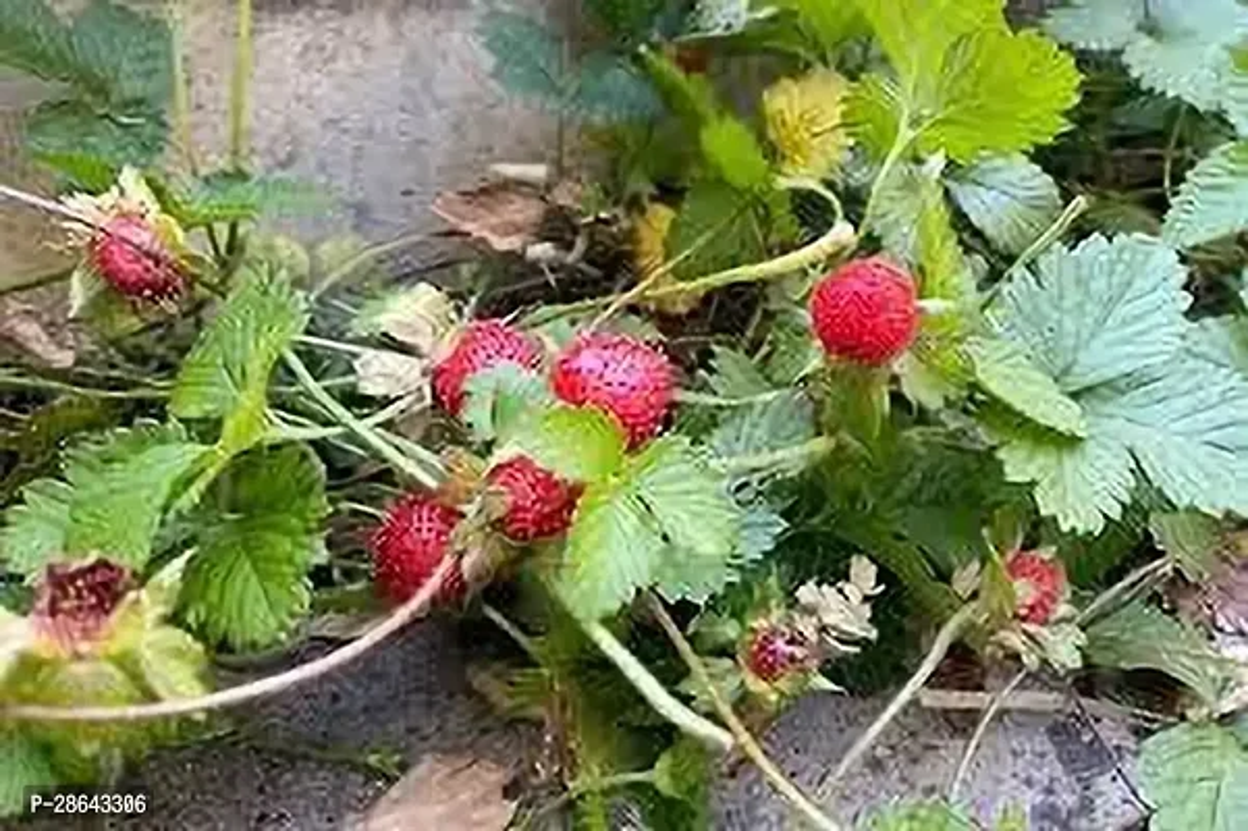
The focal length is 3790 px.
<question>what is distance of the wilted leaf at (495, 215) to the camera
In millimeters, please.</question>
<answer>483mm</answer>
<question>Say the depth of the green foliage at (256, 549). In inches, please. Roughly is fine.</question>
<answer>16in</answer>
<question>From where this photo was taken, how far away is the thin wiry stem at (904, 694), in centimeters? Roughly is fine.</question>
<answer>43cm</answer>
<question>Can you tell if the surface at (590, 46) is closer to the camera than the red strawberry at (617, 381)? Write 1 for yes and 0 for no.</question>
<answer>0</answer>
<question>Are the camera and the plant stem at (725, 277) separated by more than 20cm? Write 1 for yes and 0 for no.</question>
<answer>1</answer>
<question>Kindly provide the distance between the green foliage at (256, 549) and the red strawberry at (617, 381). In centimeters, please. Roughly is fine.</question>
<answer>4cm</answer>
